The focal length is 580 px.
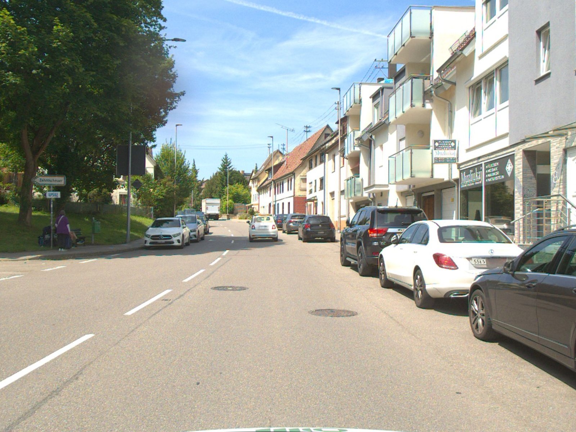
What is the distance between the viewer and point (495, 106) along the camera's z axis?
57.5ft

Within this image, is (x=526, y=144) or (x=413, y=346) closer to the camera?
(x=413, y=346)

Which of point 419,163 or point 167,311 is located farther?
point 419,163

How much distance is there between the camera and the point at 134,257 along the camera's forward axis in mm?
21762

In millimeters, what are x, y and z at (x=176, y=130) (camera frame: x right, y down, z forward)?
(-11414, -8341, 59292)

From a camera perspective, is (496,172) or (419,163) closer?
(496,172)

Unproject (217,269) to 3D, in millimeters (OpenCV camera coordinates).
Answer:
(-2096, 1509, 17177)

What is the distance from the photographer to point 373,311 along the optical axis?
962cm

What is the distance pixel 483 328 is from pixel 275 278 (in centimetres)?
764

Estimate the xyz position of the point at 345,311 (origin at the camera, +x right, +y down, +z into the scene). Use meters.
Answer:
(0.93, 1.49, 9.57)

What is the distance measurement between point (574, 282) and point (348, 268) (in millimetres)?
12695

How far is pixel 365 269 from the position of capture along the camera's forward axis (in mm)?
15001

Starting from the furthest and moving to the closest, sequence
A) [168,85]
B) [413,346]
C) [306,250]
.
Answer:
[168,85] → [306,250] → [413,346]

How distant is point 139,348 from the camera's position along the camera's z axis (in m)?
6.78

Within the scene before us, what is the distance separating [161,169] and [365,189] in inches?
1221

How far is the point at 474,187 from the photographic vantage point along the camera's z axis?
1933cm

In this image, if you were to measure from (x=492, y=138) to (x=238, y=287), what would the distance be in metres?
9.59

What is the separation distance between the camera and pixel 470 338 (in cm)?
750

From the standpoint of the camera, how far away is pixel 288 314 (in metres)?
9.24

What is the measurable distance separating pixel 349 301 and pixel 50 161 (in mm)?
28977

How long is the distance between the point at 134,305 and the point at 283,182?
187ft

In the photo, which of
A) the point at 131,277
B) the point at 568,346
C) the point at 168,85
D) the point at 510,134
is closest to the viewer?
the point at 568,346

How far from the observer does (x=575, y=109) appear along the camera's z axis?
13.0m
